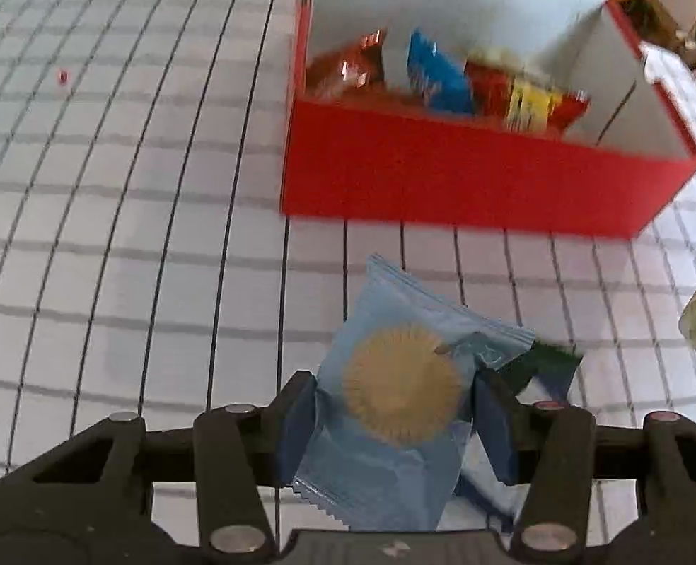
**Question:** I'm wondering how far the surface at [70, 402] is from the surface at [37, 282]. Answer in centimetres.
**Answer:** Approximately 8 centimetres.

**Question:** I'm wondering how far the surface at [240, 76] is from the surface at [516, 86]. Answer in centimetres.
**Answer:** Approximately 22 centimetres.

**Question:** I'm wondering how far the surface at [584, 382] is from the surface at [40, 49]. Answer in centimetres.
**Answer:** Approximately 53 centimetres.

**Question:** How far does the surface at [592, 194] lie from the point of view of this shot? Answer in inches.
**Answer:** Approximately 13 inches.

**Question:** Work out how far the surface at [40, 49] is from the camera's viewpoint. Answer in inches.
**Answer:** Approximately 15 inches.

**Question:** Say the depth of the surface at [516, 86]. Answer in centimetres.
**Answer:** Approximately 36 centimetres.

